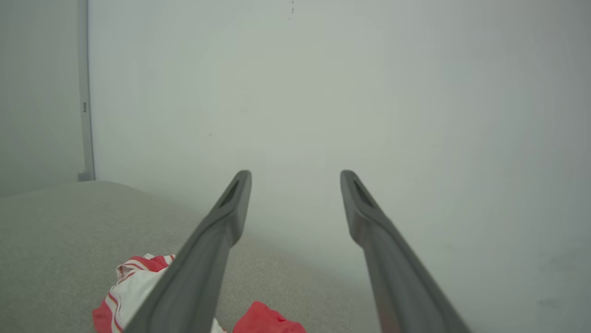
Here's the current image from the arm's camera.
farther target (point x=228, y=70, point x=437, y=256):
Point x=228, y=70.
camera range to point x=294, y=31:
52 centimeters.
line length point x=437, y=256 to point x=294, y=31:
60 centimeters.
